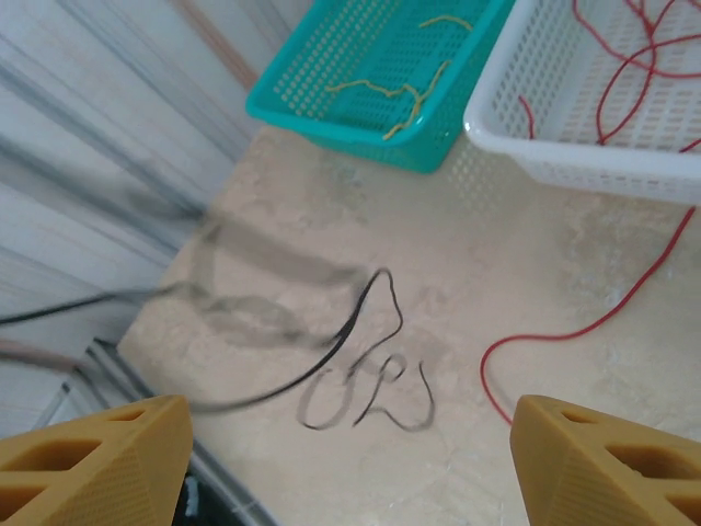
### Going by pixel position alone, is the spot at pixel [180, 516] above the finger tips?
no

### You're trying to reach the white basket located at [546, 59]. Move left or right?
right

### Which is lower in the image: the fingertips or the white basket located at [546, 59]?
the fingertips

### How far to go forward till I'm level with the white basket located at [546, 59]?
377 mm

